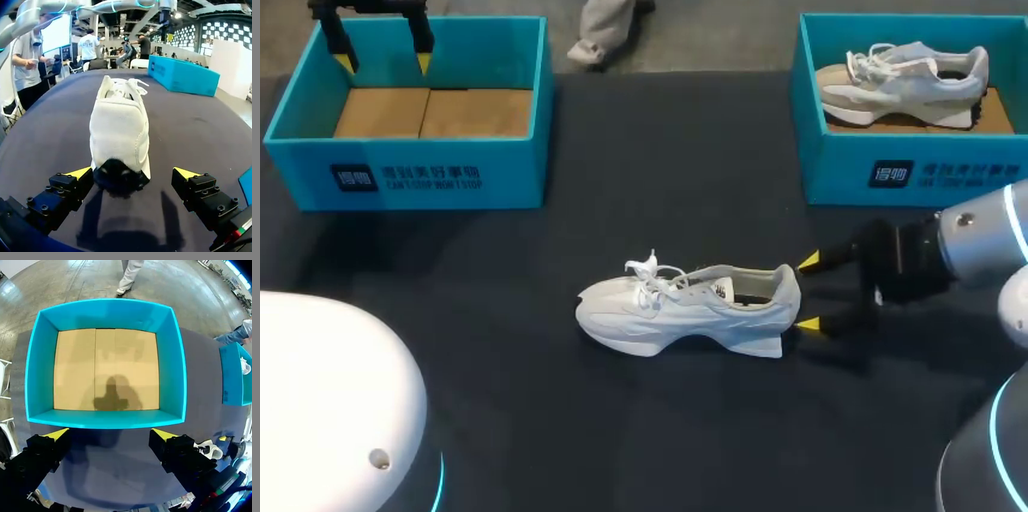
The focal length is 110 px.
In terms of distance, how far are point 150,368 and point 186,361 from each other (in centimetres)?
16.6

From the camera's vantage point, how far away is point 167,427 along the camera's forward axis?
1.205ft

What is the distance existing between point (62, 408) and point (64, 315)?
0.293m

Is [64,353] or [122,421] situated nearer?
[122,421]

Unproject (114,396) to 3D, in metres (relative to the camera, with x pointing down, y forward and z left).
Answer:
(0.031, 0.339, 0.036)

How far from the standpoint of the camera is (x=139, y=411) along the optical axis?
331mm

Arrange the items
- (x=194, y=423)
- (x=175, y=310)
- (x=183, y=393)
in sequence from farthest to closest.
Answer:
1. (x=175, y=310)
2. (x=194, y=423)
3. (x=183, y=393)

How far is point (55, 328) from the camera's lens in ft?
0.962

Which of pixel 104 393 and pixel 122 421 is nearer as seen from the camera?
pixel 122 421

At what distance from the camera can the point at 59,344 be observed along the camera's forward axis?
316mm

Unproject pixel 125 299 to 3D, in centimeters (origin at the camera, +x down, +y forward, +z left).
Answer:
(-21.4, 21.5, -0.7)

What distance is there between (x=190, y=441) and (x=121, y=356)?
0.316 metres

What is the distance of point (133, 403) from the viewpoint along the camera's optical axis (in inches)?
13.65

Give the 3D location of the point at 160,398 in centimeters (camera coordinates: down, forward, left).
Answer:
(4.0, 35.2, -11.4)

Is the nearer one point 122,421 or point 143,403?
point 122,421

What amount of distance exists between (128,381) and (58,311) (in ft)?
0.986

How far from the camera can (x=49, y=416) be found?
0.724ft

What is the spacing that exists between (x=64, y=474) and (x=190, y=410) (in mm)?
591

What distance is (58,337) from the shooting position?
31.5cm

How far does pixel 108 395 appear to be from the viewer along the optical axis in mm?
337

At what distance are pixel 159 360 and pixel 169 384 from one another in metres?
0.099

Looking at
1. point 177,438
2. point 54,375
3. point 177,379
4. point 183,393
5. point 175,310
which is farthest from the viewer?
point 175,310

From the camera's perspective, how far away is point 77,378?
0.324 metres
